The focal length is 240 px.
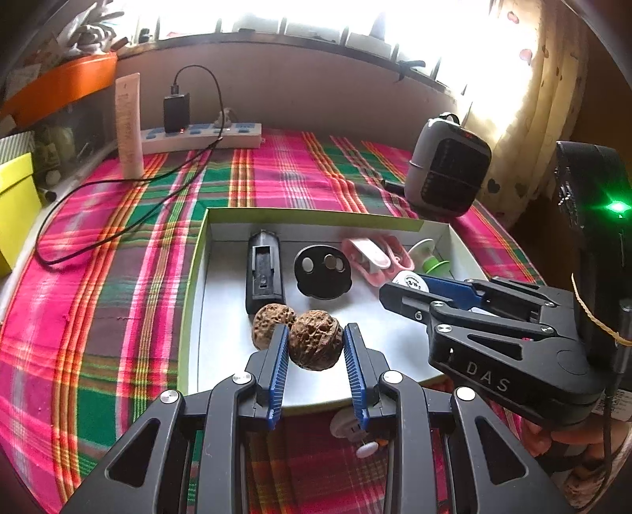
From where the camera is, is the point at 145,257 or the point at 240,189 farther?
the point at 240,189

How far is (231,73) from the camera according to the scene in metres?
0.36

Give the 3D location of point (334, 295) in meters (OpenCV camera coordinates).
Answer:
(0.014, 0.019, 0.175)

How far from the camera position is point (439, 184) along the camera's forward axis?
27.8cm

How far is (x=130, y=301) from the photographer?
0.14 metres

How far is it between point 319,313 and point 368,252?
9.0 centimetres

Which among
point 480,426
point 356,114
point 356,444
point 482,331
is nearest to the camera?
point 480,426

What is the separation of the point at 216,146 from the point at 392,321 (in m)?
0.35

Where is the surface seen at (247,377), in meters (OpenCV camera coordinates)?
(-0.024, 0.038, 0.077)

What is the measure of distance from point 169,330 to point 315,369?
0.10 metres

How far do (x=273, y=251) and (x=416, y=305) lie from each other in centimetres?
10.3

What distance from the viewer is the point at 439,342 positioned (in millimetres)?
89

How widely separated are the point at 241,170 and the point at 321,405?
28.7 centimetres

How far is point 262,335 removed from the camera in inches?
4.99

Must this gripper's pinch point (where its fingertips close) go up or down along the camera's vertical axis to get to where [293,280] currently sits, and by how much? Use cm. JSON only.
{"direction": "up", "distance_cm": 2.6}

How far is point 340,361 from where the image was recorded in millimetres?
149

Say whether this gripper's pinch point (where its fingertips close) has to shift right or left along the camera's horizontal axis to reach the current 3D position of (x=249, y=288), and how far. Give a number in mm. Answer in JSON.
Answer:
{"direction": "left", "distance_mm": 42}

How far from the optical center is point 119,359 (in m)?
0.11

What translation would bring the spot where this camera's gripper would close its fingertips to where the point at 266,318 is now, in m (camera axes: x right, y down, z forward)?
(-0.027, -0.007, 0.002)

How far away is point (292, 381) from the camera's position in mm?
134

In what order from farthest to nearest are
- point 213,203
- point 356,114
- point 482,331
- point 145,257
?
point 356,114 → point 213,203 → point 145,257 → point 482,331

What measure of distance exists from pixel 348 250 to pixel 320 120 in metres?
0.43

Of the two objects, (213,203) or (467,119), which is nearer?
(213,203)

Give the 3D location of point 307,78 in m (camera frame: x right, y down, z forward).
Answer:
(-0.016, -0.412, 0.411)

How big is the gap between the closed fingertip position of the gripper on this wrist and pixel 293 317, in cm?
1.6

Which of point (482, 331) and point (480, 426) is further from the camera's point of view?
point (482, 331)

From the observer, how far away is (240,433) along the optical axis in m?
0.06
